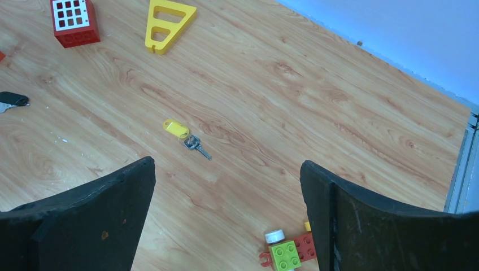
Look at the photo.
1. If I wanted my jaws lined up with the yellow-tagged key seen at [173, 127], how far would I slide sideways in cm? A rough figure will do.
Left by 10 centimetres
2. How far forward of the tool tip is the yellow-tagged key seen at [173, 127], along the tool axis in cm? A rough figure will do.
About 19 centimetres
